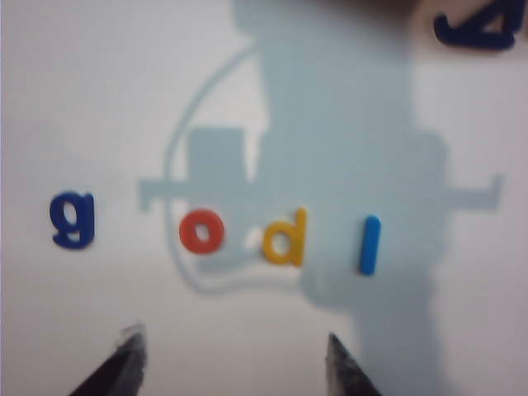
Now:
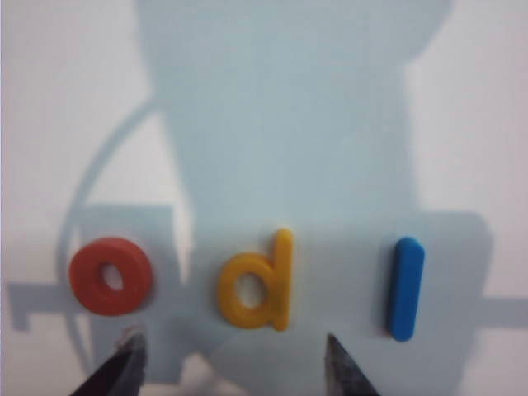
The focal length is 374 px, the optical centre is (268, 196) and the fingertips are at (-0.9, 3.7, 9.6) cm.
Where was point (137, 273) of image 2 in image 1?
[217, 230]
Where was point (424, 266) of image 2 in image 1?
[381, 232]
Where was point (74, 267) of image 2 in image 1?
[182, 225]
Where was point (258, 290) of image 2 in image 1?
[286, 243]
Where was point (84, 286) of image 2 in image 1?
[186, 236]
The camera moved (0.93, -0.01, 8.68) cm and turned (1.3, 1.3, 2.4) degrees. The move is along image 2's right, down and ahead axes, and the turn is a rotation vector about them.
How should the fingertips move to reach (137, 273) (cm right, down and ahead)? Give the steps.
In image 1: (217, 230)
Lens distortion: small
Corrected for the turn = (217, 230) rotated by (-1.3, -1.3, -2.4) degrees = (210, 241)
Shift in x = 210 − 137 = 73 px
Pixels from centre = 210 − 268 = -58 px
Depth = (focal length × move right − pixels from centre × move ahead) / shift = (374 × 0.93 − (-58) × 8.68) / 73 = (347.82 − (-503.44)) / 73 = 851.26 / 73 = 11.7 cm
Right of the camera = (x − centre x) × depth / focal length = (137 − 268) × 11.7 / 374 = -4.1 cm
Down from the camera = (y − centre y) × depth / focal length = (273 − 196) × 11.7 / 374 = 2.4 cm
Offset = (right, down, depth) − fingertips = (-4.1, 2.4, 11.7) − (-0.9, 3.7, 9.6) = (-3.2, -1.3, 2.1) cm
Between the fingers? no
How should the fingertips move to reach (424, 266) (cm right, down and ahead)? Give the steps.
In image 1: (381, 232)
Lens distortion: small
Corrected for the turn = (381, 232) rotated by (-1.3, -1.3, -2.4) degrees = (374, 236)
Shift in x = 374 − 424 = -50 px
Pixels from centre = 374 − 268 = 106 px
Depth = (focal length × move right − pixels from centre × move ahead) / shift = (374 × 0.93 − 106 × 8.68) / (-50) = (347.82 − 920.08) / (-50) = -572.26 / (-50) = 11.4 cm
Right of the camera = (x − centre x) × depth / focal length = (424 − 268) × 11.4 / 374 = 4.8 cm
Down from the camera = (y − centre y) × depth / focal length = (266 − 196) × 11.4 / 374 = 2.1 cm
Offset = (right, down, depth) − fingertips = (4.8, 2.1, 11.4) − (-0.9, 3.7, 9.6) = (5.7, -1.6, 1.8) cm
Between the fingers? no
